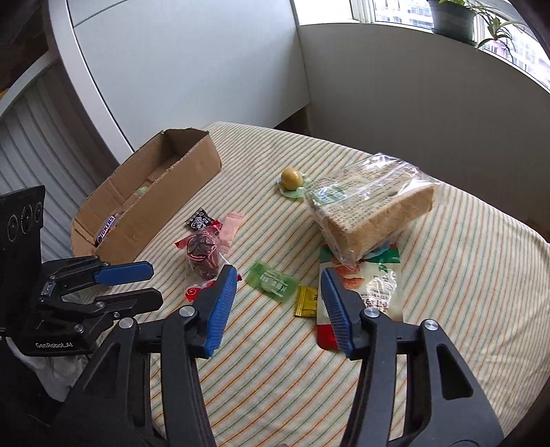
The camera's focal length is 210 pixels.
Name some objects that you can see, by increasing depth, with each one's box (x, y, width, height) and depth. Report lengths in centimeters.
packaged bread loaf: [306, 153, 134, 113]; 15.7 cm
yellow candy packet: [294, 285, 24, 33]; 16.5 cm
green snack packet: [245, 261, 53, 41]; 17.8 cm
red wrapped candy: [187, 230, 32, 50]; 18.1 cm
cardboard box: [71, 128, 150, 136]; 22.1 cm
pink candy packet: [218, 213, 26, 40]; 23.7 cm
black candy wrapper: [186, 208, 28, 23]; 24.4 cm
yellow round candy: [280, 167, 23, 24]; 24.5 cm

